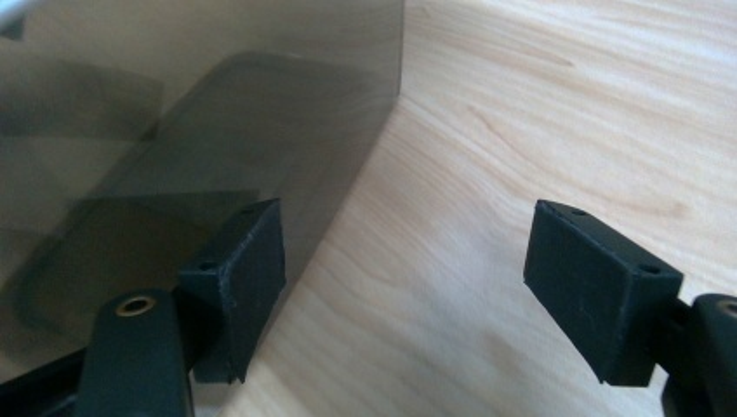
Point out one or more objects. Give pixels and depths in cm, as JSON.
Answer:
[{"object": "tinted container wall", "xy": [218, 131], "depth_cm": 20.1}]

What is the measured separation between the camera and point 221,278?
68mm

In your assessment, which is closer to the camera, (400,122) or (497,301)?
(497,301)

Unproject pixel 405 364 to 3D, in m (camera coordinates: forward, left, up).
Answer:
(0.127, -0.013, -0.053)

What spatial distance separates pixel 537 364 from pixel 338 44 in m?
0.201

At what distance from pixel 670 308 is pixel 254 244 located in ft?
0.267

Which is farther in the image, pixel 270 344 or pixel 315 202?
pixel 315 202

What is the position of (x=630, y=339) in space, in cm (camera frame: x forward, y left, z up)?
(7.0, -4.9, -2.5)

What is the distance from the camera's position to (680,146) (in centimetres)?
16.2

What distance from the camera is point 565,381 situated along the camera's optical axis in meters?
0.118

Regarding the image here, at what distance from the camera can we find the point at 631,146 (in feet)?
0.540

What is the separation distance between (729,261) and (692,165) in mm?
44

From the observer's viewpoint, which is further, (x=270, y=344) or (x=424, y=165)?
(x=424, y=165)

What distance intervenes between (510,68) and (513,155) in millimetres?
61

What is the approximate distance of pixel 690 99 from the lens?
0.175 metres

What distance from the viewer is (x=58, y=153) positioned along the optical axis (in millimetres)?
206

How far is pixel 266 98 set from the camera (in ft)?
0.693

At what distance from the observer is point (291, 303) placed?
0.472 feet
